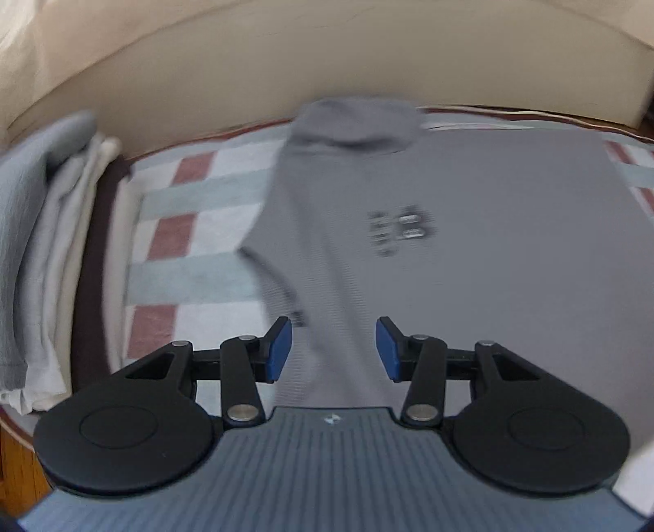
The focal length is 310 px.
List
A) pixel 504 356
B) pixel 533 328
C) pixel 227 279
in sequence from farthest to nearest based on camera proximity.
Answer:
pixel 227 279 > pixel 533 328 > pixel 504 356

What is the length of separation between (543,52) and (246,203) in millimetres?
533

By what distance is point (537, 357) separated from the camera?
0.717 ft

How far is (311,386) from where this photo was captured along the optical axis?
246mm

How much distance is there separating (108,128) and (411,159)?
1.641ft

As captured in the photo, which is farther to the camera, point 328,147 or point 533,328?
point 328,147

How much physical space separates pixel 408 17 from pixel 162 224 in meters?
0.437

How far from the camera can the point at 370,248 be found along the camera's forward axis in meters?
0.294

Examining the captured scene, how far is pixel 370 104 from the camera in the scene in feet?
1.318

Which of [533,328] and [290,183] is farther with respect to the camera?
[290,183]

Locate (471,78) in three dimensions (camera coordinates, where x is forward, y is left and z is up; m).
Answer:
(0.377, -0.223, 0.289)

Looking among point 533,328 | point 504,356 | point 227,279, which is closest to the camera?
point 504,356

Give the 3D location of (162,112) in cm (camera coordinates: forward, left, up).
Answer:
(38.6, 27.2, 23.8)

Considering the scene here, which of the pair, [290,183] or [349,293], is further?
[290,183]

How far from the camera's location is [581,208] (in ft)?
0.977

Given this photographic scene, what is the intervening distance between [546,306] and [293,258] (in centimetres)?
26.1

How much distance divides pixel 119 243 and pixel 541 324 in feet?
1.622

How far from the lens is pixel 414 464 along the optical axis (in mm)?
46

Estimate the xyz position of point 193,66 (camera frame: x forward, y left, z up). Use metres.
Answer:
(0.332, 0.198, 0.278)

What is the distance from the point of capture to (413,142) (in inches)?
14.58

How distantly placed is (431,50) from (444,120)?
11.1cm

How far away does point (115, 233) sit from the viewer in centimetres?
32.3

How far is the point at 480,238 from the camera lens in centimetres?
28.6
